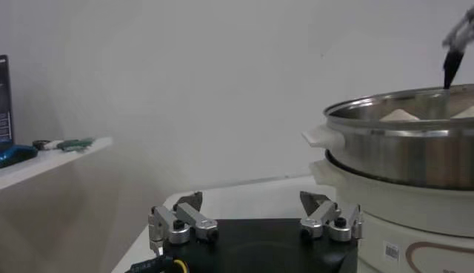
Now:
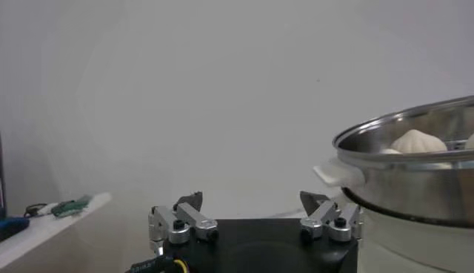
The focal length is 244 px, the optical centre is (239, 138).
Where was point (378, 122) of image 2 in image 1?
[370, 100]
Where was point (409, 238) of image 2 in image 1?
[374, 196]
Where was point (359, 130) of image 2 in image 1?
[351, 105]
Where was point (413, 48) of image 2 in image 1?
[420, 35]
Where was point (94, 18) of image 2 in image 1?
out of view
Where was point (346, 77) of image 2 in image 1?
[350, 55]
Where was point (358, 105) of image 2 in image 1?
[357, 85]
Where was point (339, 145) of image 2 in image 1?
[329, 115]
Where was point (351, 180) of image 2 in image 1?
[333, 143]
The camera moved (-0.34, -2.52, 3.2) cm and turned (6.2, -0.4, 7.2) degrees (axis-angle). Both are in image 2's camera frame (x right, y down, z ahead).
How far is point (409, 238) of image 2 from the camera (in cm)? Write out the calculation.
Match in image 1: (374, 196)
Lens distortion: small
Without the rotation = (374, 196) rotated by (-6.2, 0.4, -7.2) degrees = (388, 207)
Parallax in y = 207 - 238 = -31 px
Pixels from centre = 207 - 138 = 69 px
Depth = (focal length * move down - pixels from centre * move ahead) / parallax = (244 * (-2.52) - 69 * 3.2) / (-31) = (-614.88 - 220.8) / (-31) = -835.68 / (-31) = 27.0 cm
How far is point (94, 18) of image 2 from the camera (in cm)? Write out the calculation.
Match in image 1: out of view, so can't triangulate
Depth ≈ 62.8 cm
